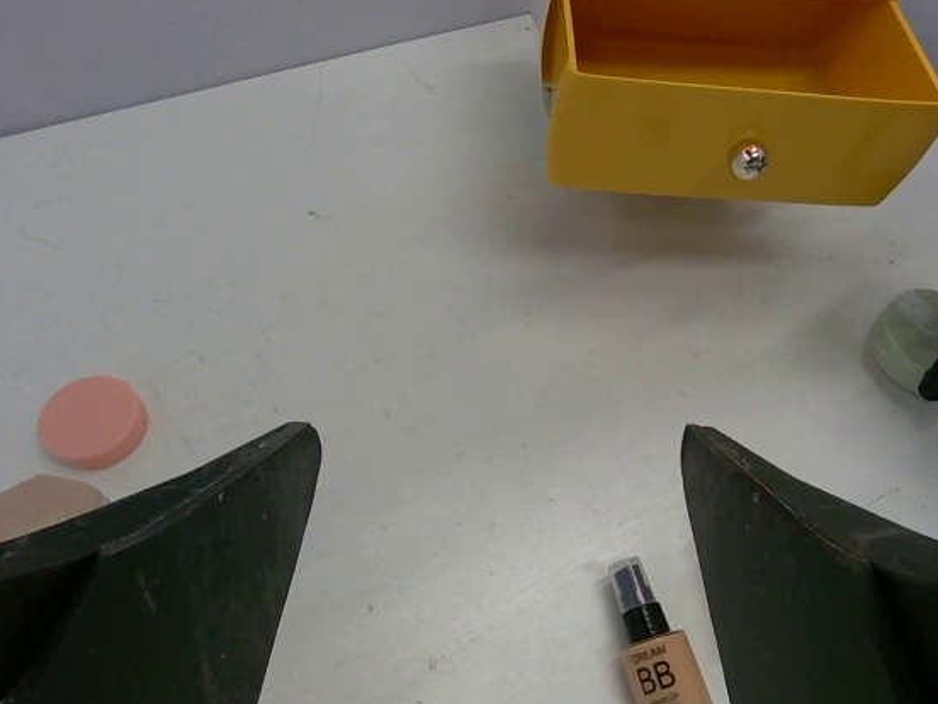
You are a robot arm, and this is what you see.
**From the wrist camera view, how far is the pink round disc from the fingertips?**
About 34.1 centimeters straight-line.

